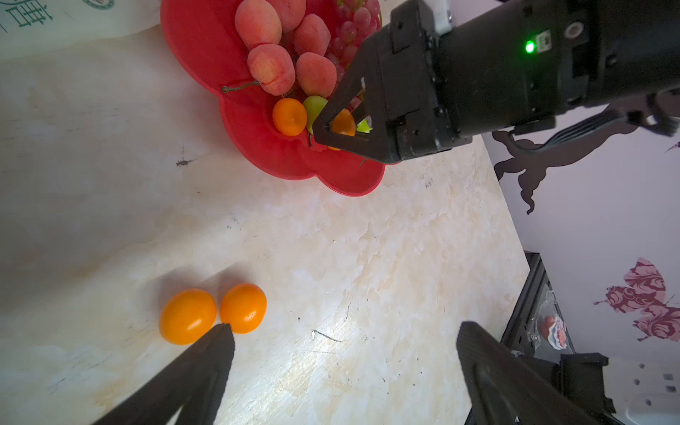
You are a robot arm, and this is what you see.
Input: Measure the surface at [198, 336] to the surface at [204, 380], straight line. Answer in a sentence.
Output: A straight line from the surface at [198, 336] to the surface at [204, 380] would be 0.089 metres long.
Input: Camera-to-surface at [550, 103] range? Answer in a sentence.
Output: The depth at the surface at [550, 103] is 0.107 metres.
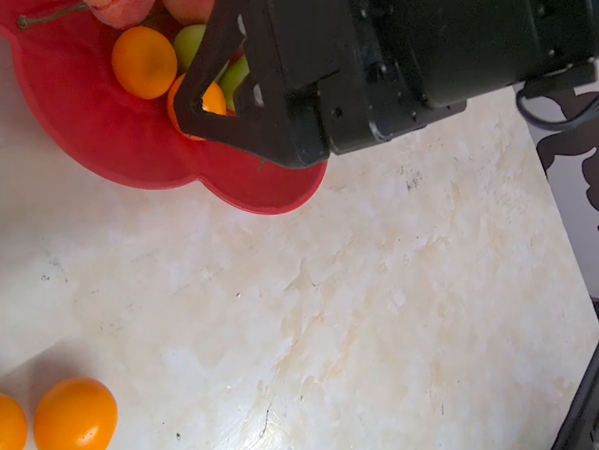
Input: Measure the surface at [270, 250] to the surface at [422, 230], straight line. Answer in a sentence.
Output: A straight line from the surface at [270, 250] to the surface at [422, 230] would be 0.165 metres long.
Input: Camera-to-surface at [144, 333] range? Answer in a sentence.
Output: The depth at the surface at [144, 333] is 0.211 metres.
